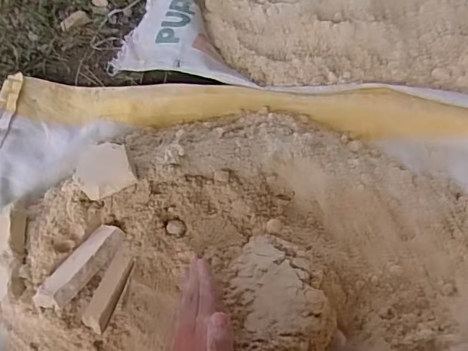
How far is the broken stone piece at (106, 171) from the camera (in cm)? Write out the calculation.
Edges: (77, 180), (129, 159)
Physical size ~ 6.7 cm
Size in the image = sqrt((129 - 77)**2 + (180 - 159)**2) = 56 px
Focal length ~ 480 px
Distance = focal length * physical size / size in the image = 480 * 6.7 / 56 = 57.4 cm
